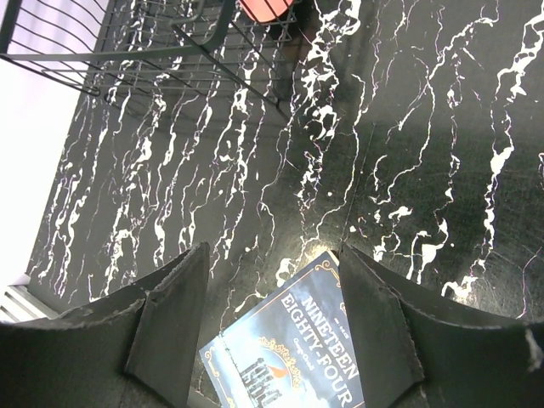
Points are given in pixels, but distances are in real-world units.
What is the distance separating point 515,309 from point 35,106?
79.0 cm

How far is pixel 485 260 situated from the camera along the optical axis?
30.6cm

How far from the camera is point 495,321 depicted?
0.062 metres

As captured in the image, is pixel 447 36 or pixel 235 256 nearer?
pixel 447 36

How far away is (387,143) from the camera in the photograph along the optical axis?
0.364 m

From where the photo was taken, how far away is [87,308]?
8.0 centimetres

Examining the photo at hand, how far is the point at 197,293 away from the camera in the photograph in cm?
12.8

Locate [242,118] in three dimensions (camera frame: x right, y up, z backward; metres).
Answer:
(-0.045, 0.123, -0.460)

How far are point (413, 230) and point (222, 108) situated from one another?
308 mm

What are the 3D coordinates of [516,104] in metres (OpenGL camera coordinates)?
(0.230, 0.098, -0.313)

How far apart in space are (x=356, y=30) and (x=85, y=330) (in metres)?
0.439

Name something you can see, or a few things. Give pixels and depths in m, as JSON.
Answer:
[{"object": "book", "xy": [297, 357], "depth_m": 0.354}]

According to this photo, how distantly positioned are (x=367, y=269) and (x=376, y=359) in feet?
0.089

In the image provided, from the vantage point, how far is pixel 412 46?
1.205 feet

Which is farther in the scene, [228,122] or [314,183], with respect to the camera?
[228,122]

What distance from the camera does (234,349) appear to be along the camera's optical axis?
15.45 inches

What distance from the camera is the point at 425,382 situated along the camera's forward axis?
0.064 m

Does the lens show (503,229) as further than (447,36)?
No
